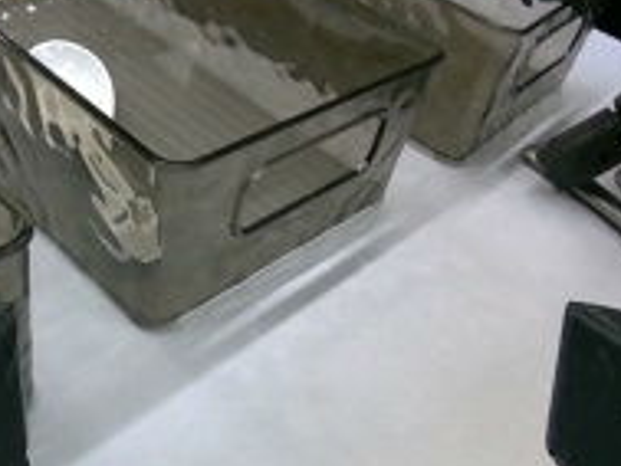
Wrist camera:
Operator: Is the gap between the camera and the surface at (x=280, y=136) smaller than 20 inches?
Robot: yes
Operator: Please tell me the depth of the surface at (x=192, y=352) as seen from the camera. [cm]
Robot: 25.5 centimeters
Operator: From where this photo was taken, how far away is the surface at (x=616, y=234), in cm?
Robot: 37.5 centimeters
